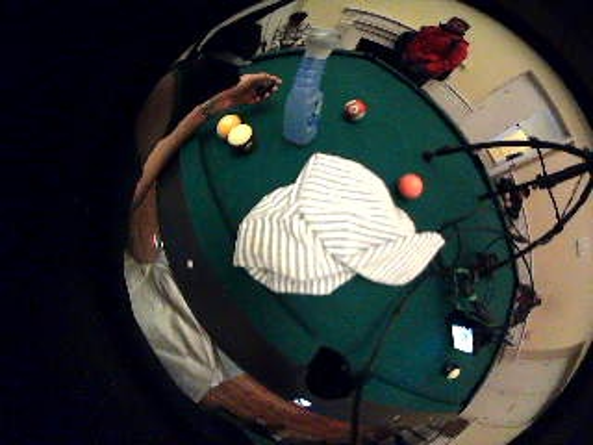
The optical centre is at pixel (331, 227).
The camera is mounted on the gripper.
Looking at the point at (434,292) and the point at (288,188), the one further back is the point at (434,292).
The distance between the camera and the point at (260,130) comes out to 26.3 cm.
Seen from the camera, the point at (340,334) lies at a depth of 22.3 cm.
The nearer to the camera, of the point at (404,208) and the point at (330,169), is the point at (330,169).
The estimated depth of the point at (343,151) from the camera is 30.7 cm.
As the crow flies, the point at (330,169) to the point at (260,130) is 21.8 cm.
